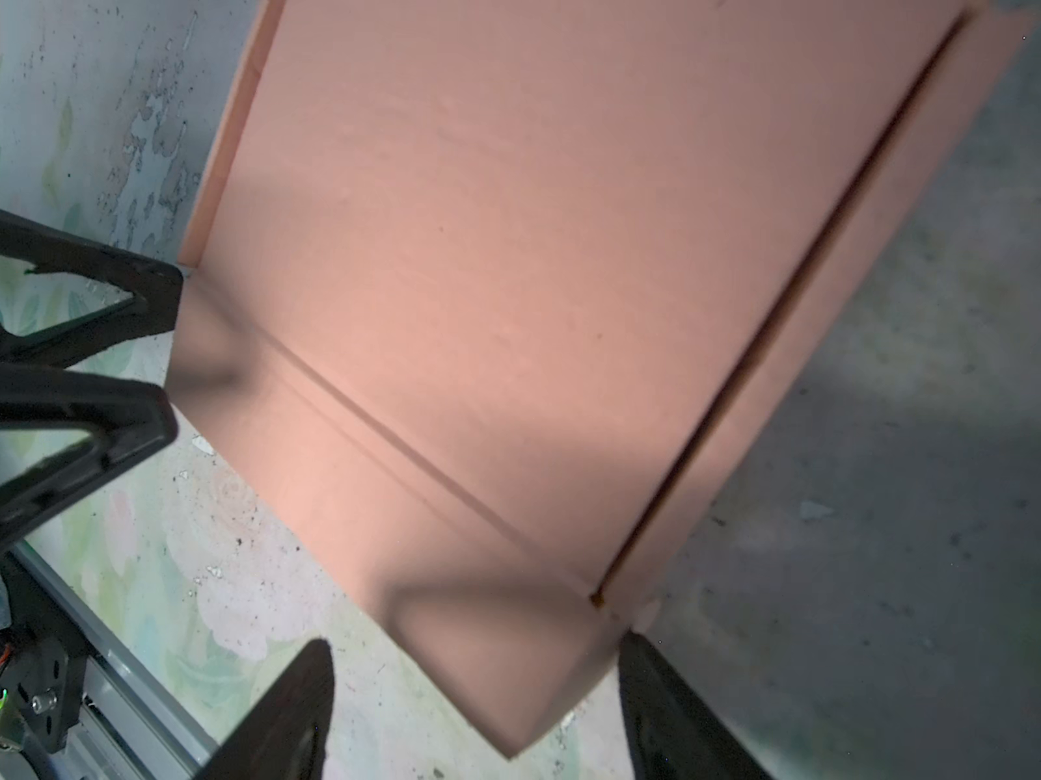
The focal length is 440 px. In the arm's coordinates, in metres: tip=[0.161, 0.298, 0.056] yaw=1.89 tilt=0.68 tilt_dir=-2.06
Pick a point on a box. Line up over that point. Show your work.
Box: pixel (542, 229)
Going straight down, the gripper lands at: (464, 660)
Offset right in the image ≈ 0.019 m
Offset up in the image ≈ 0.082 m
Image right, in the arm's axes = (cos(yaw), sin(yaw)) = (cos(1.89), sin(1.89)) = (-0.314, 0.949)
Image up, in the arm's axes = (-sin(yaw), cos(yaw)) = (-0.949, -0.314)
Move = offset right * image right + offset up * image up = 0.019 * (-0.314, 0.949) + 0.082 * (-0.949, -0.314) = (-0.084, -0.008) m
Target = tip + move = (0.161, 0.298) + (-0.084, -0.008) = (0.077, 0.290) m
Length of the move = sqrt((-0.084)^2 + (-0.008)^2) = 0.084 m
Lined up already (within 0.02 m)? 0.084 >= 0.02, so no
